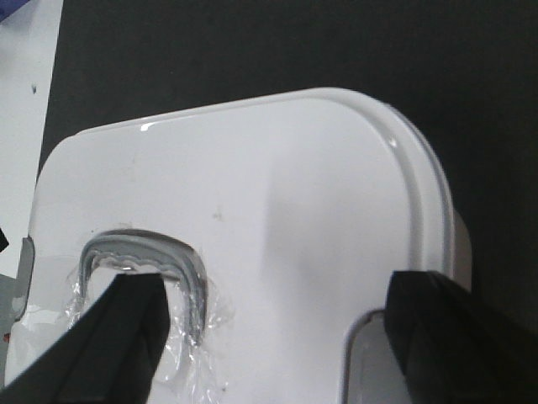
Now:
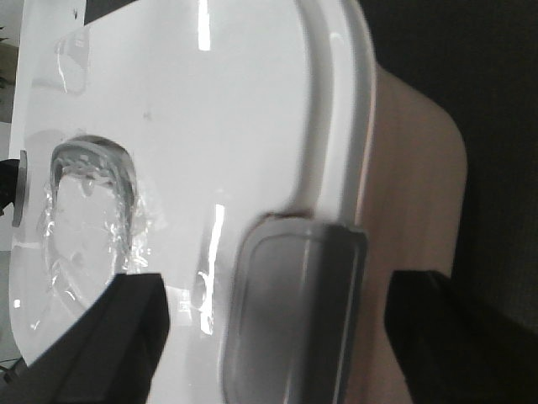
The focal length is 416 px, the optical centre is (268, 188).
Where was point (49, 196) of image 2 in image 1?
[75, 287]
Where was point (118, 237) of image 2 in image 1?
[185, 331]
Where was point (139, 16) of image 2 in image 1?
[202, 126]
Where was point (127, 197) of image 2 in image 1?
[198, 290]
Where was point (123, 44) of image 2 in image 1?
[182, 148]
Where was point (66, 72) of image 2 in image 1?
[100, 167]
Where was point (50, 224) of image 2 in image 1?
[74, 317]
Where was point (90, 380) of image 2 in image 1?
on the gripper
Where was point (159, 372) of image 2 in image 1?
out of view
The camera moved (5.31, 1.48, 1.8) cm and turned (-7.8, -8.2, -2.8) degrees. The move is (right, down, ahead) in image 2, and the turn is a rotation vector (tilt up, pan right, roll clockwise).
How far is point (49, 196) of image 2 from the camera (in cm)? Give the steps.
Match in image 1: (75, 287)
Lens distortion: small
With the camera's turn undone = (75, 287) rotated by (7.8, 8.2, 2.8) degrees = (144, 218)
Disparity in x = 144 − 49 = 95 px
Pixels from centre = 144 − 268 = -124 px
Depth = (focal length × move right − pixels from centre × move ahead) ÷ disparity = (416 × 5.31 − (-124) × 1.8) ÷ 95 = (2208.96 − (-223.2)) ÷ 95 = 2432.16 ÷ 95 = 25.6 cm
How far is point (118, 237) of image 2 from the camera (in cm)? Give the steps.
Match in image 1: (185, 331)
Lens distortion: small
With the camera's turn undone = (185, 331) rotated by (7.8, 8.2, 2.8) degrees = (242, 266)
Disparity in x = 242 − 118 = 124 px
Pixels from centre = 242 − 268 = -26 px
Depth = (focal length × move right − pixels from centre × move ahead) ÷ disparity = (416 × 5.31 − (-26) × 1.8) ÷ 124 = (2208.96 − (-46.8)) ÷ 124 = 2255.76 ÷ 124 = 18.2 cm
